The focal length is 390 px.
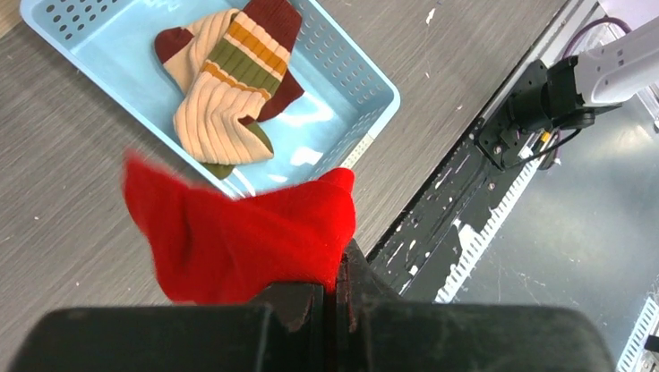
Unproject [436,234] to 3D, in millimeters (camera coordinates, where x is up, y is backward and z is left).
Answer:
(-67, -527, -147)

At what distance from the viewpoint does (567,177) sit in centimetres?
62.9

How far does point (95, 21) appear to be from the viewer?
0.39 m

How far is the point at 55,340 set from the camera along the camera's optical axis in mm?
33

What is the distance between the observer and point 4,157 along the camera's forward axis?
0.36 metres

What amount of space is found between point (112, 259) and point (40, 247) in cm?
6.2

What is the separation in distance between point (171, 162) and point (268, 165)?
0.340 ft

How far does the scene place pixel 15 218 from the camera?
0.36 metres

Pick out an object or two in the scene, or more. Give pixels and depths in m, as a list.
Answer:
- red sock (243, 237): 0.113 m
- blue basket (315, 120): 0.476 m

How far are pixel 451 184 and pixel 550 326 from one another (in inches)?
21.05

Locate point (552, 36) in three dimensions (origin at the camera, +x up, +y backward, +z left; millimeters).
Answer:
(254, -649, -378)

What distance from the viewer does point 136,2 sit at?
1.364 feet

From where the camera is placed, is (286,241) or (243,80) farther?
(243,80)

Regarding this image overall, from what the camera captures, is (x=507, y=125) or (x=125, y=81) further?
(x=507, y=125)

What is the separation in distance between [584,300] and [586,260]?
2.58 inches

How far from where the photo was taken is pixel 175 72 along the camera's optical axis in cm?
40.9

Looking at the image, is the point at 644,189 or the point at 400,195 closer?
the point at 400,195

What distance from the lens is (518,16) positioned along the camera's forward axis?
0.63 meters
